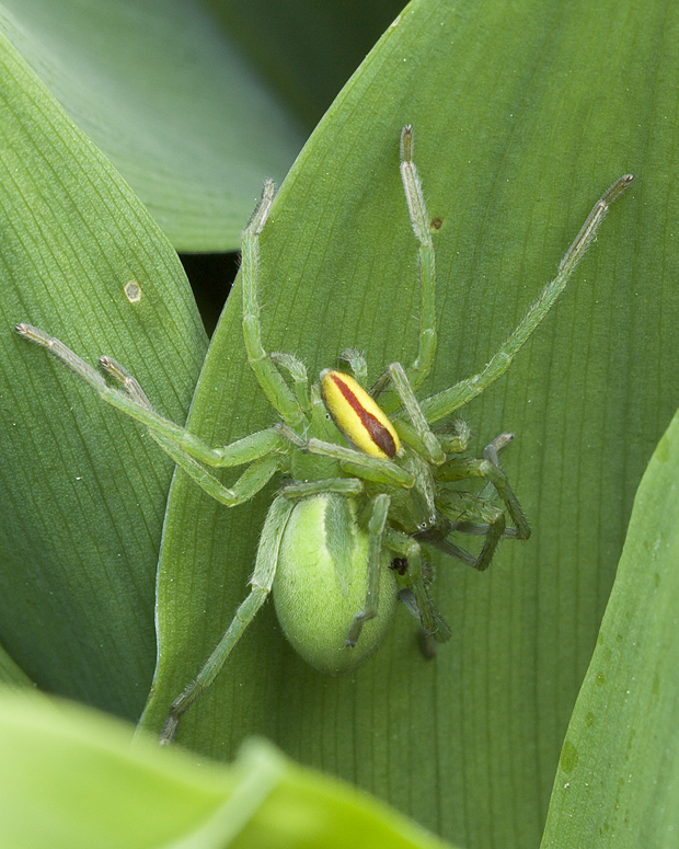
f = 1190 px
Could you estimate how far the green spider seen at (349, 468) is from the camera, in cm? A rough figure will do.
The camera is 6 centimeters from the green spider seen at (349, 468).
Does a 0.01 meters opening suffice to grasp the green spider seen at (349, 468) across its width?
no
